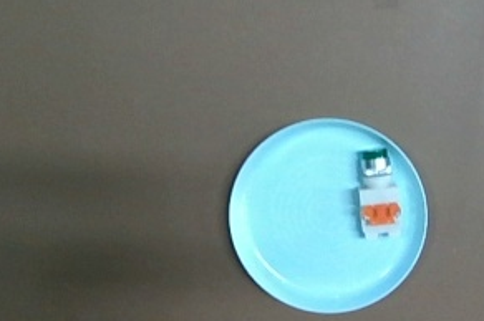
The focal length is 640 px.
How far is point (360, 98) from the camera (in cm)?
59.8
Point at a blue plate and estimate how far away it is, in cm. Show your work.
Location: (297, 239)
Opposite edges: (229, 215), (426, 215)
Span in pixels = 426 - 229 = 197 px
Real span ~ 18.4 cm
Distance from the camera = focal length * real span / span in pixels = 640 * 18.4 / 197 = 59.8 cm
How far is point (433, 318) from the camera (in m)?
0.623
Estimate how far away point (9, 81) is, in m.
0.604
